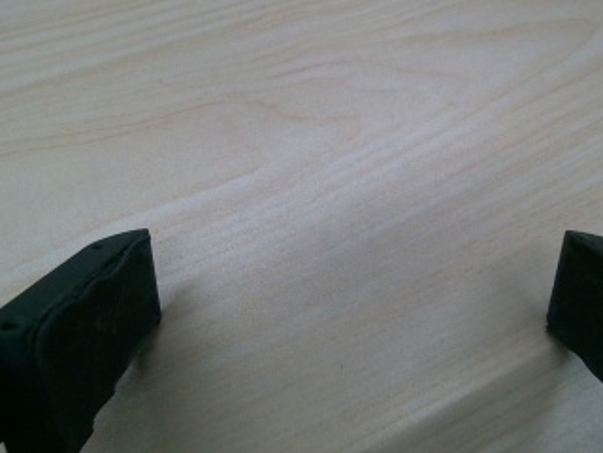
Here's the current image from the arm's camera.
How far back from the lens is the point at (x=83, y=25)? Estimated at 6 in.
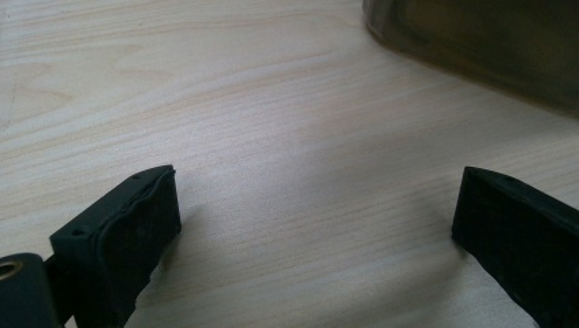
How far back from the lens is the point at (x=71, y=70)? Estimated at 5 in.
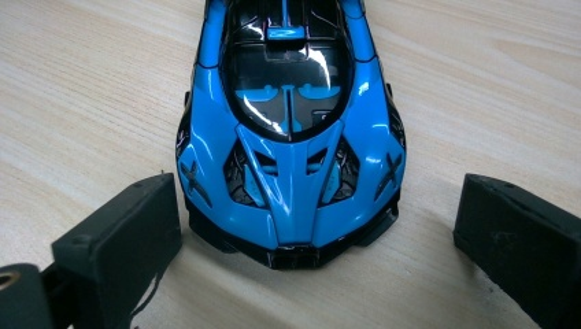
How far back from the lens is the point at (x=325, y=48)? Estimated at 4 in.
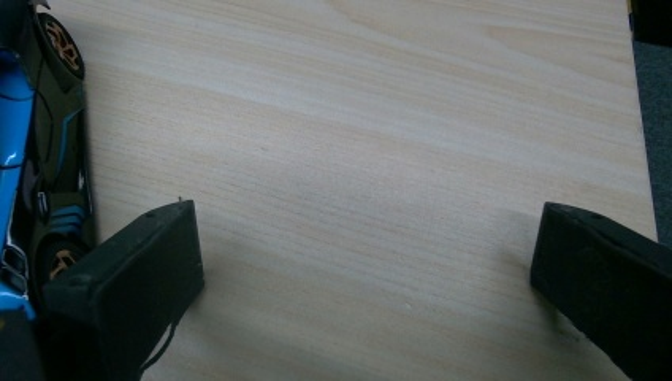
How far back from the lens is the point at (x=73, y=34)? Estimated at 6 in.
